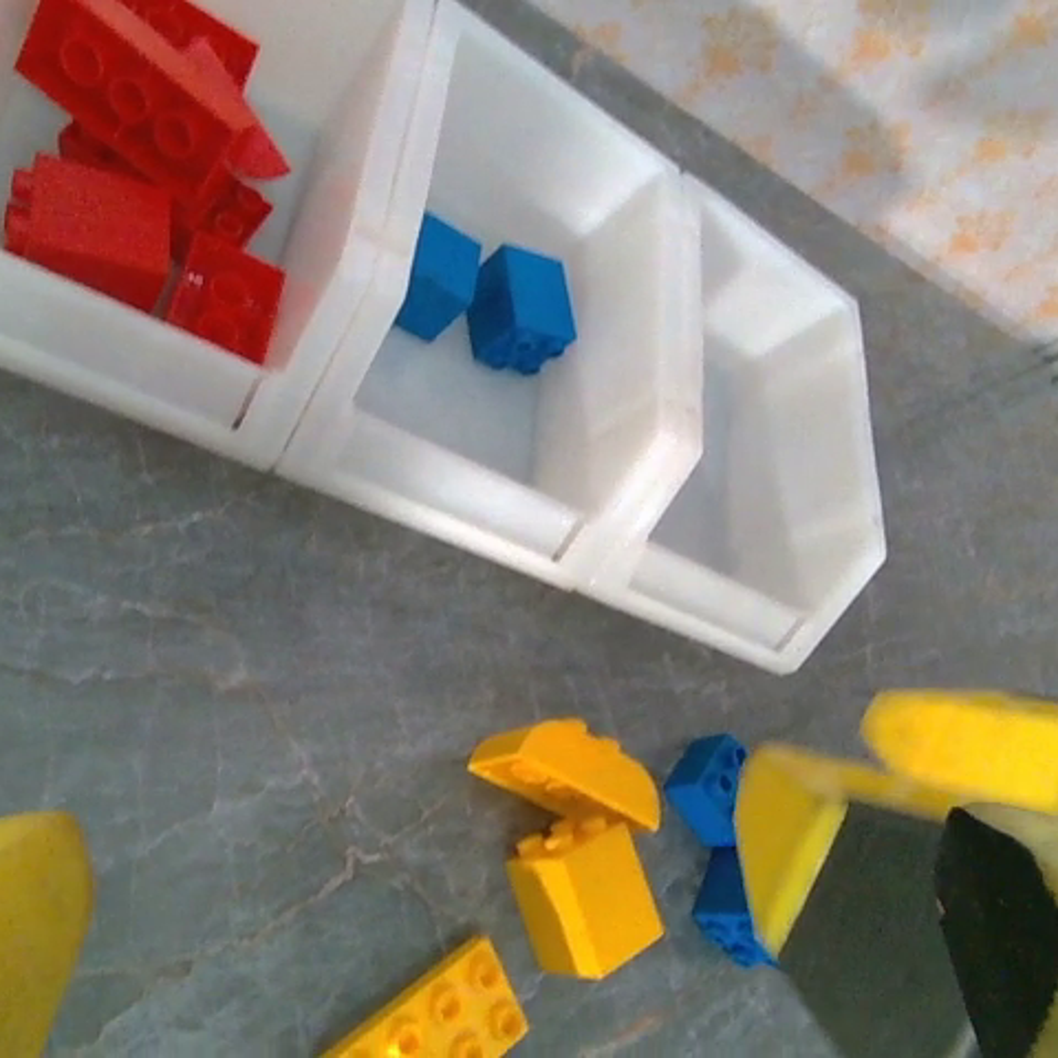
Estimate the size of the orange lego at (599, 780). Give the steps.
True size ~ 6.4 cm
Edge pixels: (499, 734), (661, 809)
Size in the image = sqrt((661 - 499)**2 + (809 - 734)**2) = 179 px
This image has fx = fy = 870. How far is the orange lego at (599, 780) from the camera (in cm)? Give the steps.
Distance = focal length * true size / size in the image = 870 * 6.4 / 179 = 31.1 cm
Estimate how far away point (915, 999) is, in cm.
14.2
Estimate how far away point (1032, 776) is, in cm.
21.4
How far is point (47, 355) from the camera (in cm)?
23.2
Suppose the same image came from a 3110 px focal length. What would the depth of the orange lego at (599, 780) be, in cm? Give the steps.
Distance = focal length * true size / size in the image = 3110 * 6.4 / 179 = 111.2 cm
